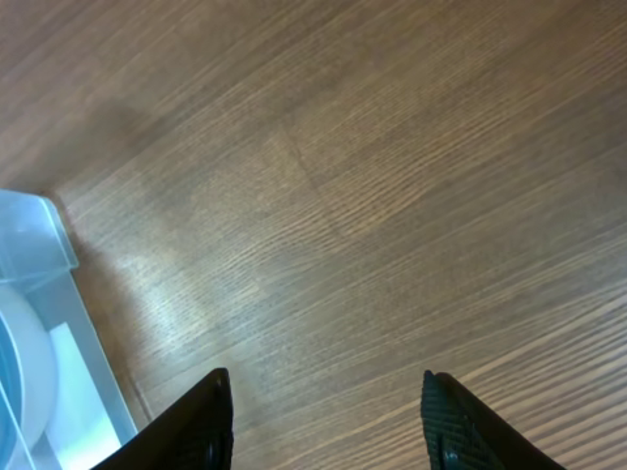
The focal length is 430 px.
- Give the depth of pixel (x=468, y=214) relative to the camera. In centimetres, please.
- approximately 27.9 centimetres
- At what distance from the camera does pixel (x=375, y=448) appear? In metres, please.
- approximately 0.302 metres
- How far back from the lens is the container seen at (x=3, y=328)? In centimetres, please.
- approximately 31.1 centimetres
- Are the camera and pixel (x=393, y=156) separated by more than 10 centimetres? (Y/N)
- Y
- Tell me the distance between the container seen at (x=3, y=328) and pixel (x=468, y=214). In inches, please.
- approximately 13.2 inches
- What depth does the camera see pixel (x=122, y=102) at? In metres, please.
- approximately 0.353 metres
